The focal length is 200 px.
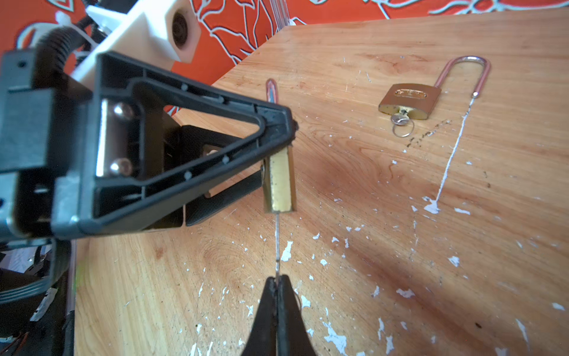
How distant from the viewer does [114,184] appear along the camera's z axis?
6.8 centimetres

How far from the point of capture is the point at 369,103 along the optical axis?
294 millimetres

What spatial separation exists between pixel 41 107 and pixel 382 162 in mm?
256

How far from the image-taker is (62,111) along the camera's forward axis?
0.069m

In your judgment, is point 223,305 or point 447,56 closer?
point 223,305

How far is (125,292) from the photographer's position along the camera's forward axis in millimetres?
242

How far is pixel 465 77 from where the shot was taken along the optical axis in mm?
260

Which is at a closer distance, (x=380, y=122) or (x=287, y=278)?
(x=287, y=278)

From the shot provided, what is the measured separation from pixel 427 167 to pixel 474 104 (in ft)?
0.338

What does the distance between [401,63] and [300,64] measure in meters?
0.206

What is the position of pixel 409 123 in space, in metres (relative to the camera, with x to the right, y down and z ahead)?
(0.163, -0.055, 0.247)

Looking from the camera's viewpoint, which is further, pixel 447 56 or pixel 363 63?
pixel 363 63

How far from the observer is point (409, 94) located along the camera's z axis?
0.832ft

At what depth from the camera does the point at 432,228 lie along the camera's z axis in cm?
17.2

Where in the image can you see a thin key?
(278, 243)

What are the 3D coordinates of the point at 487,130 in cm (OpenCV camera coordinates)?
(21.8, -3.9, 20.7)

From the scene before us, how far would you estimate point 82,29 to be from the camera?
119 millimetres

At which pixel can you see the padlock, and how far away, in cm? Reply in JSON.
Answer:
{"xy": [279, 182], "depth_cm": 8.8}

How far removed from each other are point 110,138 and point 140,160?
0.46 inches
